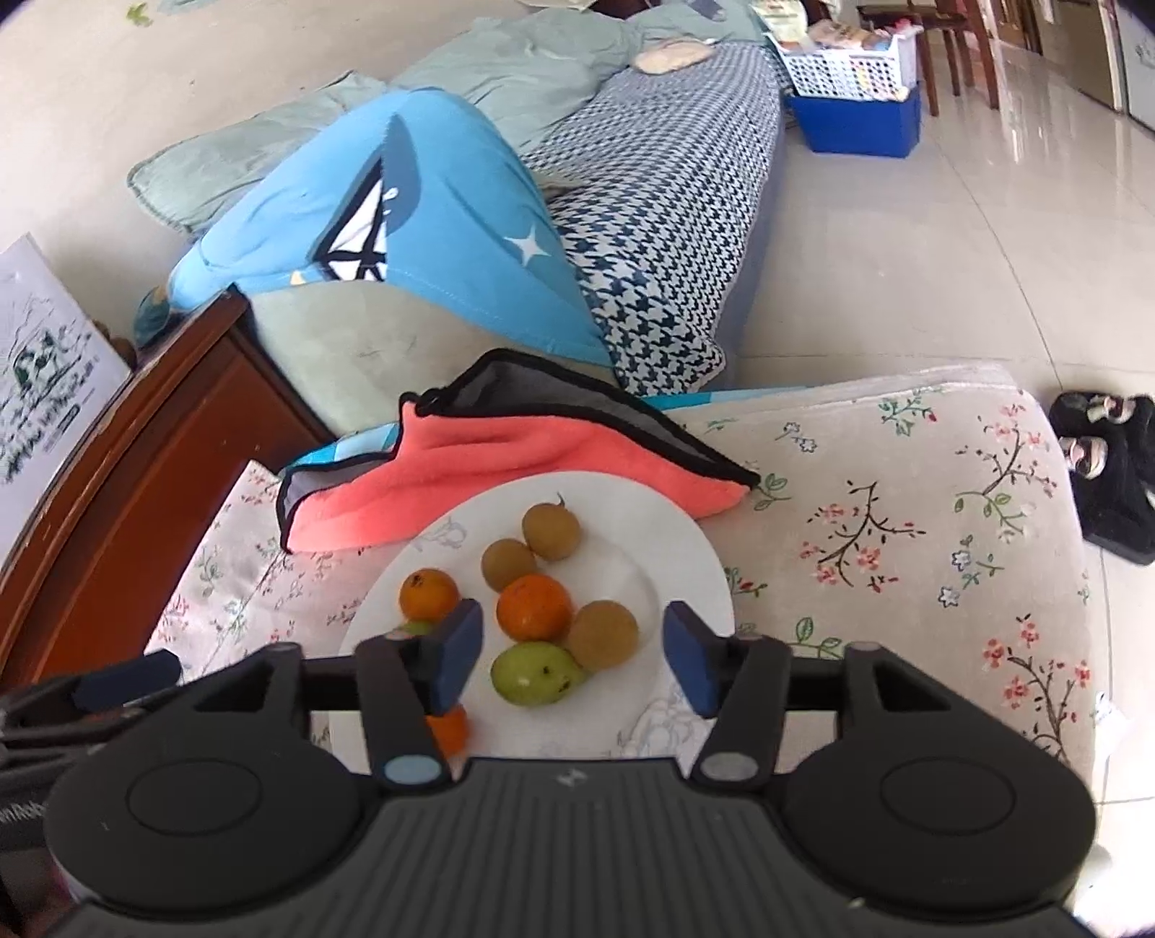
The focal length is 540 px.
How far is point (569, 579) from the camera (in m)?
0.253
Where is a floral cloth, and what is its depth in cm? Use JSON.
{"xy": [912, 519], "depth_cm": 20.2}
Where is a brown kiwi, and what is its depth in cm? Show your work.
Location: (603, 633)
Opposite edges: (572, 655), (632, 615)
Size in the image = sqrt((632 - 572)**2 + (655 - 615)**2) = 72 px
True size ~ 2.8 cm
Distance = focal length * true size / size in the image = 540 * 2.8 / 72 = 21.0 cm
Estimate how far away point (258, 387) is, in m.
0.447
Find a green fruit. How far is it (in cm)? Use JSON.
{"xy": [531, 672], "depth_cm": 20.1}
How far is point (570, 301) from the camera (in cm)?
33.1
